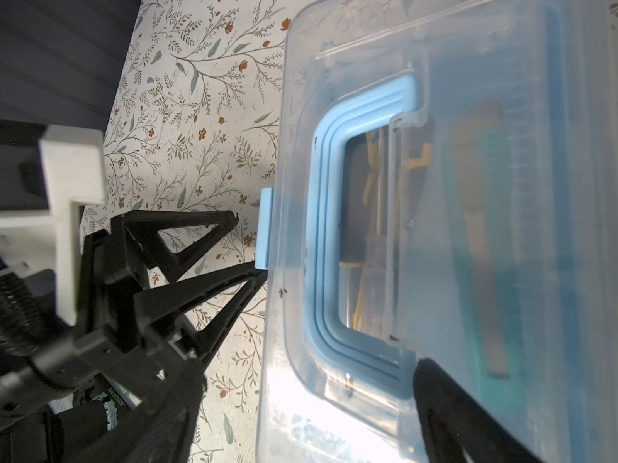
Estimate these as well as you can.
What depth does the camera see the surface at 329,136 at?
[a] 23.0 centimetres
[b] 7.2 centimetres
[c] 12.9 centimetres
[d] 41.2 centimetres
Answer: [c] 12.9 centimetres
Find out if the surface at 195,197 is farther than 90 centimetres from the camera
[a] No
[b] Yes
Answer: [a] No
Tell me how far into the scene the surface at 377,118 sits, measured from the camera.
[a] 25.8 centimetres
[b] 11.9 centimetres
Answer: [b] 11.9 centimetres
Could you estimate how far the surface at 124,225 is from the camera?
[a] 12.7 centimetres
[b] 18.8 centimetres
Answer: [b] 18.8 centimetres
